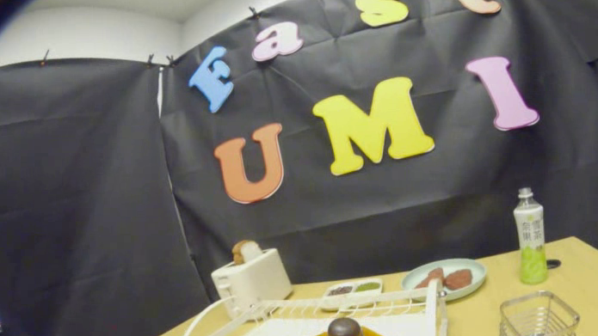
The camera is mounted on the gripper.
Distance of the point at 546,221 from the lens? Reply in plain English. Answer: The camera's distance to the point at 546,221 comes out to 608 mm.
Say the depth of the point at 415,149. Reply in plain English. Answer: In this image, the depth of the point at 415,149 is roughly 830 mm.
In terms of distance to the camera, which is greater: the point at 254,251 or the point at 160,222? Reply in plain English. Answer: Comparing how far the point at 254,251 and the point at 160,222 are from the camera, the farther is the point at 160,222.
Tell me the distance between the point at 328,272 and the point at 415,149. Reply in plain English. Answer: The distance separating the point at 328,272 and the point at 415,149 is roughly 570 mm.
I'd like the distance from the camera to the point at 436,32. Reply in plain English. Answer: By my estimate, the point at 436,32 is 827 mm from the camera.
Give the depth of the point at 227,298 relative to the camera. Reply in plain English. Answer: The depth of the point at 227,298 is 624 mm.
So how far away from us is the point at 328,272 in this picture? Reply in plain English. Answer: The point at 328,272 lies at roughly 901 mm from the camera.
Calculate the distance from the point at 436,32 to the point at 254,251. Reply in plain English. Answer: The direct distance between the point at 436,32 and the point at 254,251 works out to 1071 mm.
